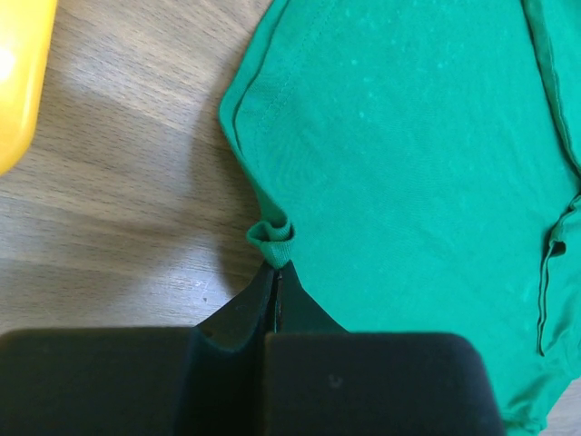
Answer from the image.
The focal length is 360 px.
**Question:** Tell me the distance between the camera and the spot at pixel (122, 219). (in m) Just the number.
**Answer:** 0.148

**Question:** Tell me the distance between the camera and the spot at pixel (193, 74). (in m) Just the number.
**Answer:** 0.150

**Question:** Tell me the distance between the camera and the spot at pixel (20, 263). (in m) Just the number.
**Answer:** 0.133

